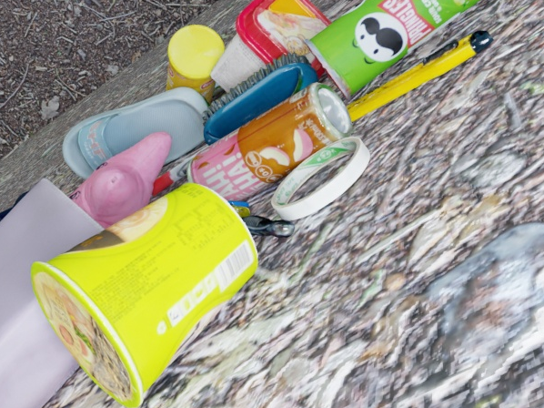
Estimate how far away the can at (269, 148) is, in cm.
72.7
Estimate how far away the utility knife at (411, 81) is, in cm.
70.8
